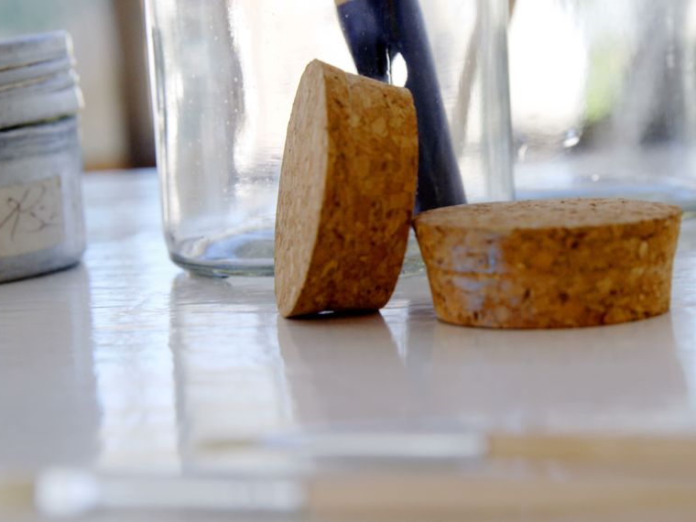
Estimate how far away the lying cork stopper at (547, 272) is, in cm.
64.0
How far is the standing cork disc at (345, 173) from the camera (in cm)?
65.0
